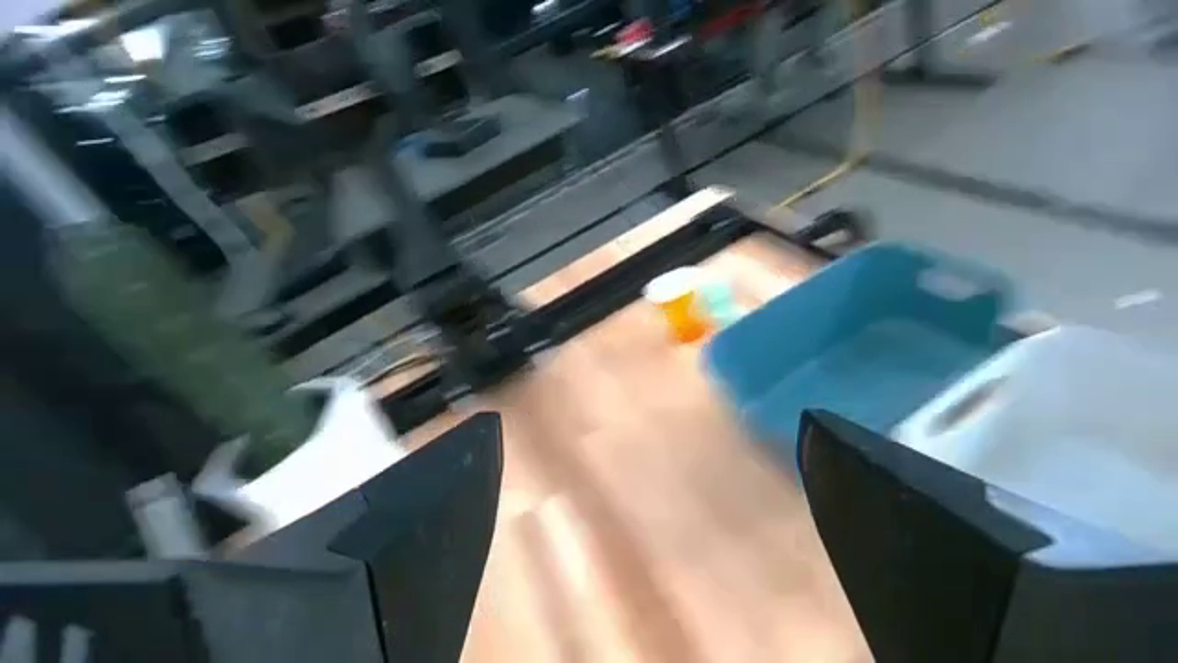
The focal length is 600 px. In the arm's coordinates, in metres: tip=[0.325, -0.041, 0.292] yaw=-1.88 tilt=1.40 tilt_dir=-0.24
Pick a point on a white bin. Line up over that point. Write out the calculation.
White bin: at (1053, 422)
Spot straight below the gripper: below the image
Gap right in the image: about 0.195 m
Gap up in the image: about 0.221 m
Image right, in the arm's axes = (cos(yaw), sin(yaw)) = (cos(-1.88), sin(-1.88)) = (-0.304, -0.953)
Image up, in the arm's axes = (-sin(yaw), cos(yaw)) = (0.953, -0.304)
Move = gap right * image right + gap up * image up = 0.195 * (-0.304, -0.953) + 0.221 * (0.953, -0.304) = (0.151, -0.253) m
Target = tip + move = (0.325, -0.041) + (0.151, -0.253) = (0.476, -0.294) m
Distance to move = sqrt(0.151^2 + (-0.253)^2) = 0.295 m
Lined up before the move (within 0.02 m)? 0.295 >= 0.02, so no
